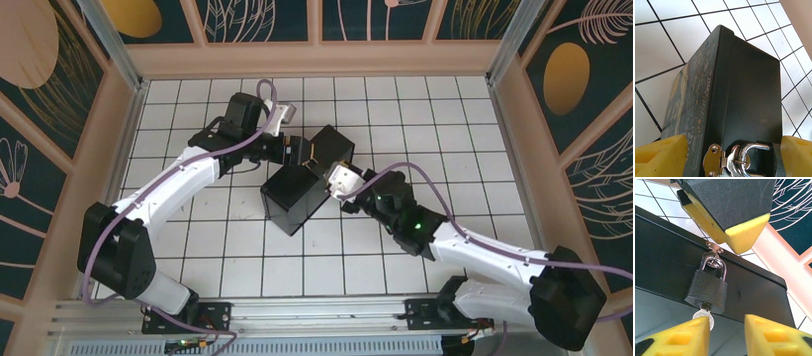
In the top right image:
The approach depth from the fingertips to the box at (747, 92) is about 0.05m.
You point straight at the shackle at (758, 152) after moving 0.02m right and 0.03m down.
